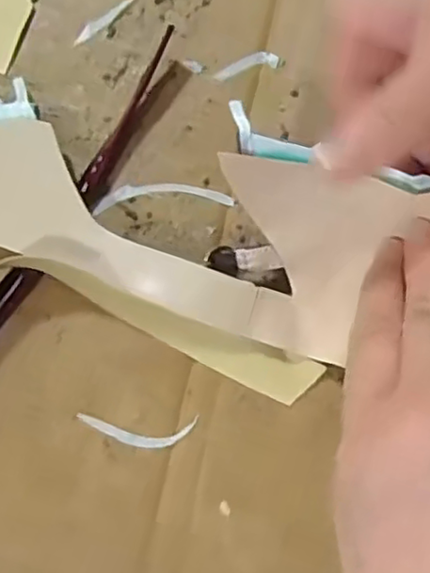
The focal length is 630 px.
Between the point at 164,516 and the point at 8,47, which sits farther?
the point at 8,47

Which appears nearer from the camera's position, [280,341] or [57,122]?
[280,341]

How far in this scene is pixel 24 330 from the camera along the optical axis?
255 mm

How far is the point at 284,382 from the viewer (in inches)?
9.35

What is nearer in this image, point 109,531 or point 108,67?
point 109,531

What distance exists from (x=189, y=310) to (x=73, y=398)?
0.057m

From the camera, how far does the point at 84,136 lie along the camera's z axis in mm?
269

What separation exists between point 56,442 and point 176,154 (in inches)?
4.72

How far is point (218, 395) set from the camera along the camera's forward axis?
0.243m

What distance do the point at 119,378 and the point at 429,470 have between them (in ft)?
0.429

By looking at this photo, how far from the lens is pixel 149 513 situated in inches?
9.32

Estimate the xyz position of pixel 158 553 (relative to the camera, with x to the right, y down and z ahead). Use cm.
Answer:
(-1.9, 9.3, 23.3)

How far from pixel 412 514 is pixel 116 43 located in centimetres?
22.1

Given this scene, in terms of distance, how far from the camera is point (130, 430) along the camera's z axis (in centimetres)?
24.5

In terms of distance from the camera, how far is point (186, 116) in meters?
0.267

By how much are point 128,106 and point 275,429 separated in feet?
0.476

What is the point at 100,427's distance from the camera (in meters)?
0.246

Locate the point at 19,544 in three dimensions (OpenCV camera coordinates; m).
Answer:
(-0.067, 0.089, 0.239)

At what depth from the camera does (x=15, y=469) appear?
0.245 meters

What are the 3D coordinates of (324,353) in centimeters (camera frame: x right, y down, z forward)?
(4.0, 2.4, 23.1)

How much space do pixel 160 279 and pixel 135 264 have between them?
0.039ft
